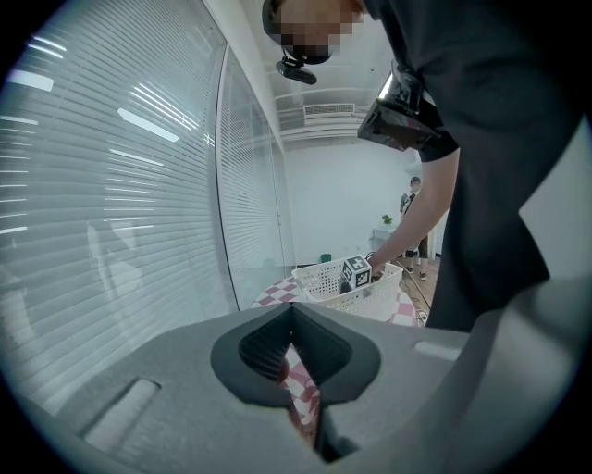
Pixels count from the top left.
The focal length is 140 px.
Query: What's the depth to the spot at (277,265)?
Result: That's 159.7 centimetres.
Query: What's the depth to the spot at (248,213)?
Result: That's 92.6 centimetres.
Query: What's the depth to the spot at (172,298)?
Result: That's 27.6 centimetres.
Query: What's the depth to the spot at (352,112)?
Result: That's 196.5 centimetres.
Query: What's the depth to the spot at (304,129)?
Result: That's 218.7 centimetres.
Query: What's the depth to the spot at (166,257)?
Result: That's 28.8 centimetres.
